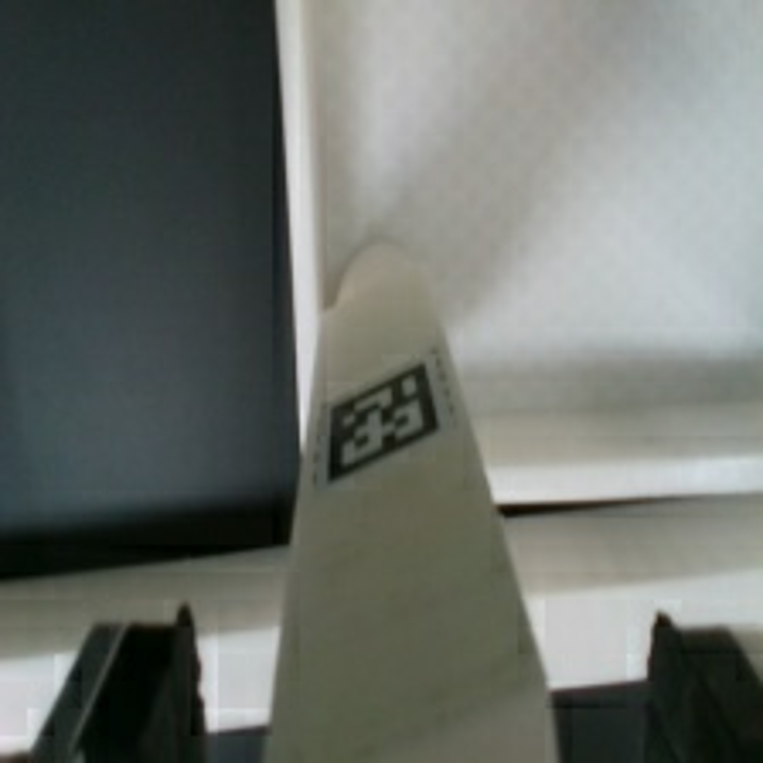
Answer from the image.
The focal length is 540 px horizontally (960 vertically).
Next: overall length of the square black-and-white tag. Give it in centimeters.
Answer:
Around 2.2 centimeters, longest side.
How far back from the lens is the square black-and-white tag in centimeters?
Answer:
Roughly 10.4 centimeters from the viewpoint.
